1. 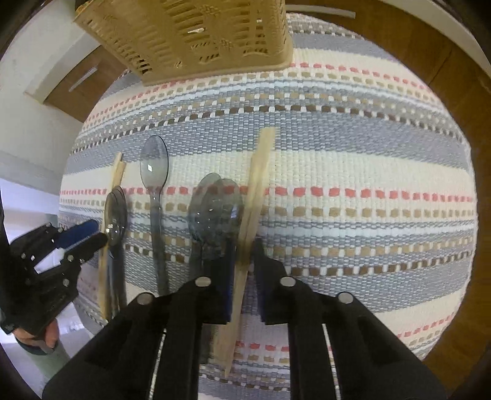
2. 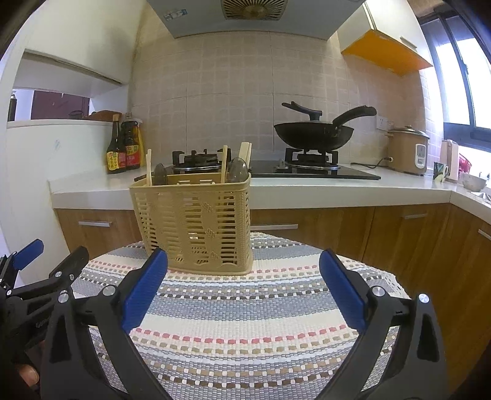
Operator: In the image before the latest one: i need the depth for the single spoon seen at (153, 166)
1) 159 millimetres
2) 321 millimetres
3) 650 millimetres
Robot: 1
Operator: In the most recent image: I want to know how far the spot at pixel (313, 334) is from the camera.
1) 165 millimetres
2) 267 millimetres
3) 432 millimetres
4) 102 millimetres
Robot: 1
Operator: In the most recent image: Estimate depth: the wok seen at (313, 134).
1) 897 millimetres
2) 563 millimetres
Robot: 2
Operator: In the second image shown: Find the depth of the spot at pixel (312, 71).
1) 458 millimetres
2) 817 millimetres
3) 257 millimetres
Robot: 2
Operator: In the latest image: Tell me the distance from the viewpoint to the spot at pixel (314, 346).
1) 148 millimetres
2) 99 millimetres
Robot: 1
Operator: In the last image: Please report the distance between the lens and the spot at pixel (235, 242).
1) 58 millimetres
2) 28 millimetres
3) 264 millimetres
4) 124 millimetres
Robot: 3
